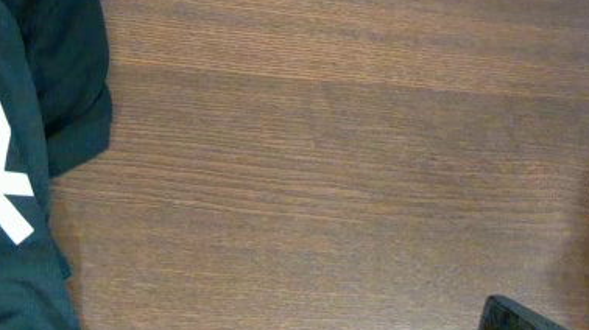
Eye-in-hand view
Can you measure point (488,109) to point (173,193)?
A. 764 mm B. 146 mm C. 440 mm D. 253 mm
D.

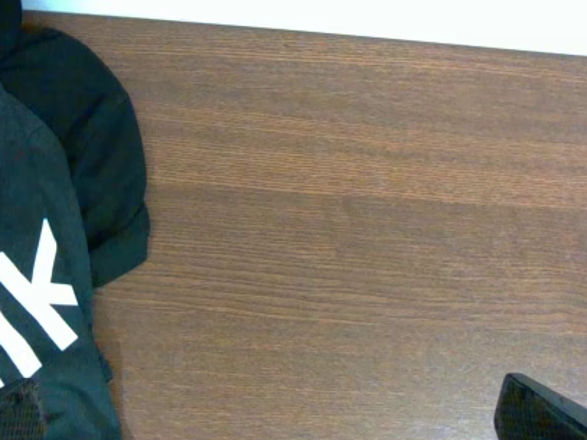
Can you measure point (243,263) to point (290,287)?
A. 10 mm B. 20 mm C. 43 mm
C.

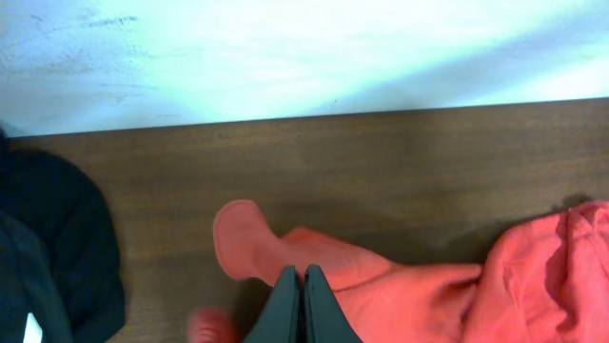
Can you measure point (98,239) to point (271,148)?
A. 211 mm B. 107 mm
A.

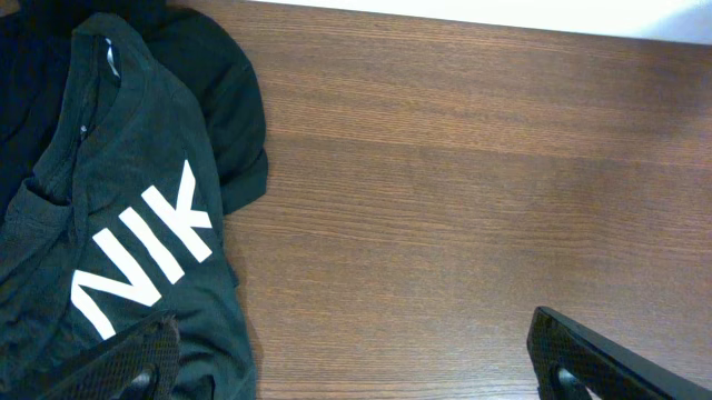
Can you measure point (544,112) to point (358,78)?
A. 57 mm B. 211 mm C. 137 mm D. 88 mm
B.

